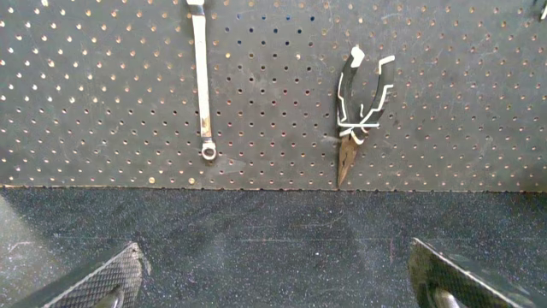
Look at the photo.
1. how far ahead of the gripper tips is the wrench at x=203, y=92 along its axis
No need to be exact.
about 24 centimeters
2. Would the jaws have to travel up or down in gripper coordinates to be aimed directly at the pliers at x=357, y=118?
down
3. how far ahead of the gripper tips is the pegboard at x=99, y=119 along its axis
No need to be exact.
about 23 centimeters
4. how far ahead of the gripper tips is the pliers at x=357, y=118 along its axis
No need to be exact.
about 26 centimeters
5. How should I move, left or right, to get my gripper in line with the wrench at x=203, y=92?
left
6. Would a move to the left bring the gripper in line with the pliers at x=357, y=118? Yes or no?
no
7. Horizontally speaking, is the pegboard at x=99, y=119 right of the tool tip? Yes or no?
no
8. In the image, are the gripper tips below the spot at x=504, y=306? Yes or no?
no
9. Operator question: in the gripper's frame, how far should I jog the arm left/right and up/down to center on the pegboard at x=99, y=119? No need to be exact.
22 centimeters left, then 4 centimeters down
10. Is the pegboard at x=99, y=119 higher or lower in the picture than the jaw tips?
higher
